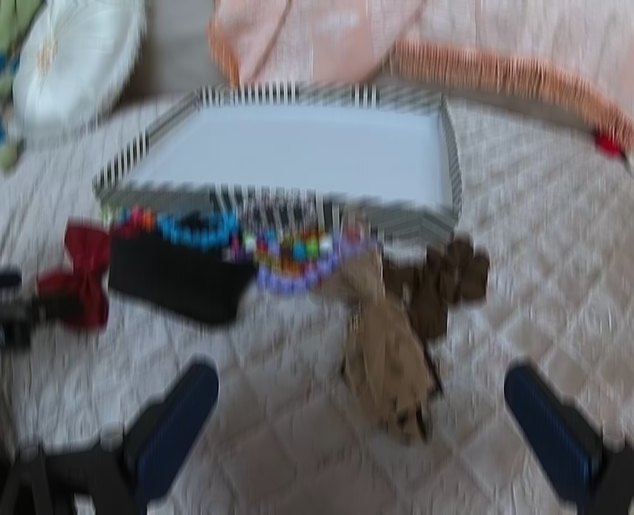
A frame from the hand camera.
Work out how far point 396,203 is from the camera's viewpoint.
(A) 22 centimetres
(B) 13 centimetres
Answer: A
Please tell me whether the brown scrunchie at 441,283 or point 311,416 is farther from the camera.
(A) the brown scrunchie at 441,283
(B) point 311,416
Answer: A
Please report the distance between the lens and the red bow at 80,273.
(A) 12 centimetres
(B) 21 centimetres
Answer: B
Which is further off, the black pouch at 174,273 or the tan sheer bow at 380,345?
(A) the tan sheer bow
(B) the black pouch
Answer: B
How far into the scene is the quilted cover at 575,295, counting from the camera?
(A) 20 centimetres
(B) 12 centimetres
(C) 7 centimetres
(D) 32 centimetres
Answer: A
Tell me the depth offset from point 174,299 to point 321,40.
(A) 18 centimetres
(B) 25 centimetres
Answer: B
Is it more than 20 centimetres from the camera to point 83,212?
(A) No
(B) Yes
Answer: B
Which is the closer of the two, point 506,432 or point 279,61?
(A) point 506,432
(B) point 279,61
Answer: A
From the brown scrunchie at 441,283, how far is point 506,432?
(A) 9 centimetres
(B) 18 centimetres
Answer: A
